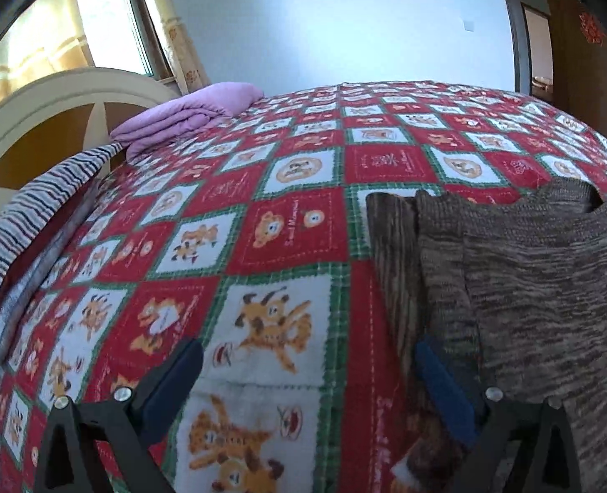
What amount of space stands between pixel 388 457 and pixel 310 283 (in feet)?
0.368

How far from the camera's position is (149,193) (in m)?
0.384

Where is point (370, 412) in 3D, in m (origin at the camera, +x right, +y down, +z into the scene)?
(0.030, 0.074, 0.094)

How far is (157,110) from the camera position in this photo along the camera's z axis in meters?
0.703

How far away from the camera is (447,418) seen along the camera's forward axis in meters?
0.061

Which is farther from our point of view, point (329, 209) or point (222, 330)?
point (329, 209)

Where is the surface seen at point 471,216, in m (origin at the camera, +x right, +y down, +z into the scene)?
(0.131, -0.026, 0.167)

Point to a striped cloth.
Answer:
[35, 217]

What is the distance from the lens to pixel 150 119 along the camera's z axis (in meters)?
0.701

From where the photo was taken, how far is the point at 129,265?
23.5cm

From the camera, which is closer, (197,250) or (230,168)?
(197,250)

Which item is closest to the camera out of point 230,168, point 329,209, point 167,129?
point 329,209

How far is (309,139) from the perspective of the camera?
0.368m

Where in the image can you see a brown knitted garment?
(543,283)

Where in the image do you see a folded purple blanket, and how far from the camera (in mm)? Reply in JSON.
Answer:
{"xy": [189, 113], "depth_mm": 681}

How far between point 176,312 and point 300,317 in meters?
0.096

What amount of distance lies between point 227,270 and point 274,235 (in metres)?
0.049

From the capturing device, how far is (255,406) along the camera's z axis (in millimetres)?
107

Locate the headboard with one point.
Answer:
[52, 108]

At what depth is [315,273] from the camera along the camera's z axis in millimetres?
167

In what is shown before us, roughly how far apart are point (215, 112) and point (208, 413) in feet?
2.662
